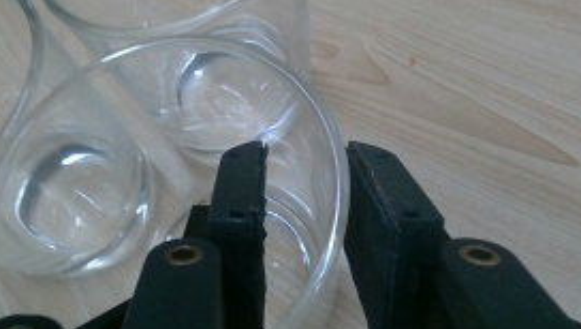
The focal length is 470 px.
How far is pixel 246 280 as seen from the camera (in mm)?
77

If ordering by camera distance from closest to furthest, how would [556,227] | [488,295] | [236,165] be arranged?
[488,295] < [236,165] < [556,227]

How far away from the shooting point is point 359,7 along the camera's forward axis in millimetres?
204

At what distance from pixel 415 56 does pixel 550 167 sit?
0.212 ft

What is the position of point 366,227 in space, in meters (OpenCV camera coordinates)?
(0.014, 0.012, 0.088)

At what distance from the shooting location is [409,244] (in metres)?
0.076

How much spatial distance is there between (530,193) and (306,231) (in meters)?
0.077

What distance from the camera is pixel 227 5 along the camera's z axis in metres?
0.104

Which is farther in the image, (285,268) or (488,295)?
(285,268)

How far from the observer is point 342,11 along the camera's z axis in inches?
8.08

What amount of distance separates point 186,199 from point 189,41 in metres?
0.081

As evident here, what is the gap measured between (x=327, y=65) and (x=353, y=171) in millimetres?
107

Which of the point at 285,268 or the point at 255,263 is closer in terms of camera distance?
the point at 255,263

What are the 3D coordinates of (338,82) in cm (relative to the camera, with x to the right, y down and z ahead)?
(1.9, -3.4, 19.0)

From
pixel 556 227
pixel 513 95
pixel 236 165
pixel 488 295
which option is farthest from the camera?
pixel 513 95

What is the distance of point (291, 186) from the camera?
6.70 inches

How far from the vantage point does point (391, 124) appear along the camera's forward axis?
0.588 feet

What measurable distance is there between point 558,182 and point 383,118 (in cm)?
6.3

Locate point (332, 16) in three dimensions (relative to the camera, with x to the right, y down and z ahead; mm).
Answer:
(18, -66, 205)

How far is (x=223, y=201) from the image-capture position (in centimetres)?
7.9

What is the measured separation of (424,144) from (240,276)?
0.116 meters

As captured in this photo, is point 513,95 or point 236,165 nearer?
point 236,165

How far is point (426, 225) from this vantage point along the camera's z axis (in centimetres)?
7.5
